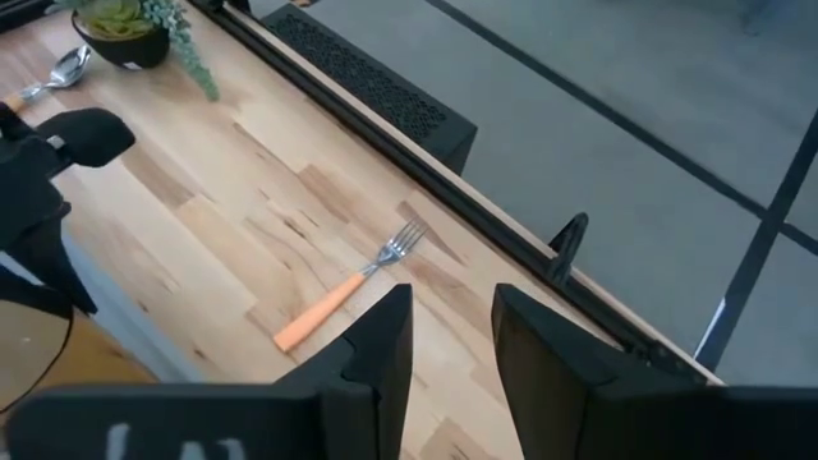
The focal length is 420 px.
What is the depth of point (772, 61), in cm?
218.1
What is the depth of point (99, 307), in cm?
40.3
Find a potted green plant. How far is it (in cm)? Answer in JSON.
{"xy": [132, 30], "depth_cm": 49.7}
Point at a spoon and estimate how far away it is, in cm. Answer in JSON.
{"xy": [69, 68], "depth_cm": 52.6}
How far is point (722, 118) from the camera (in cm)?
192.7
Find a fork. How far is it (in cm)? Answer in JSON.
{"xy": [404, 240], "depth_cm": 48.1}
